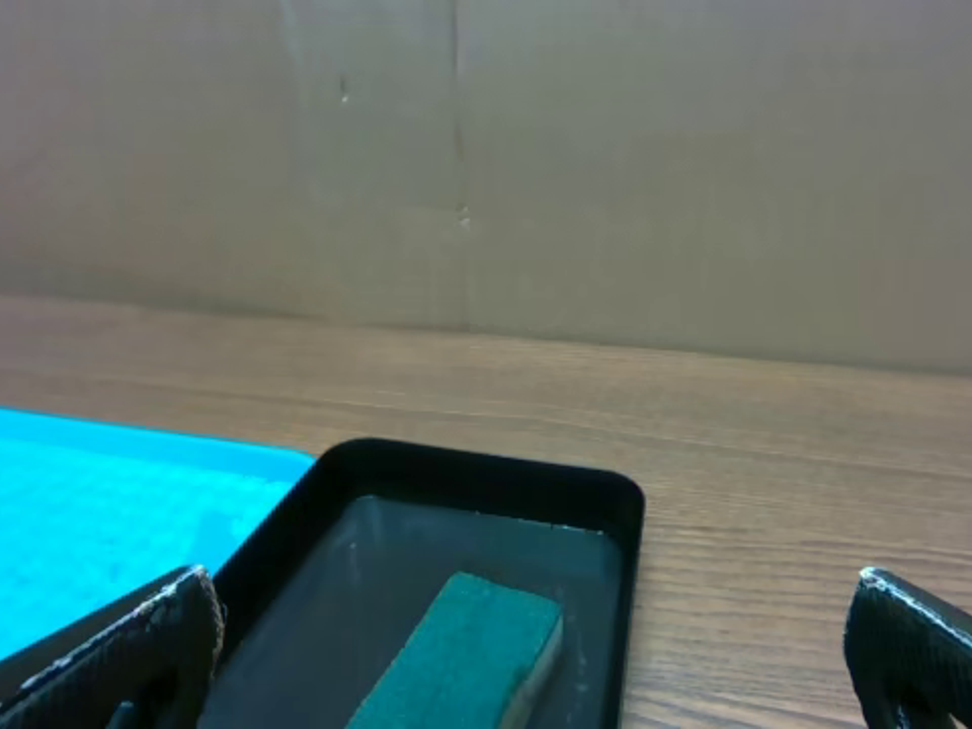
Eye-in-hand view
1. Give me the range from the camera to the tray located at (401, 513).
393 millimeters
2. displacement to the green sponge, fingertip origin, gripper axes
26 millimeters to the left; 150 millimeters down; 112 millimeters forward
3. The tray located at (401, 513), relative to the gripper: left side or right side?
Left
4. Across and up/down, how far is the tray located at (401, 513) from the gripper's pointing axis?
77 millimeters to the left; 174 millimeters down
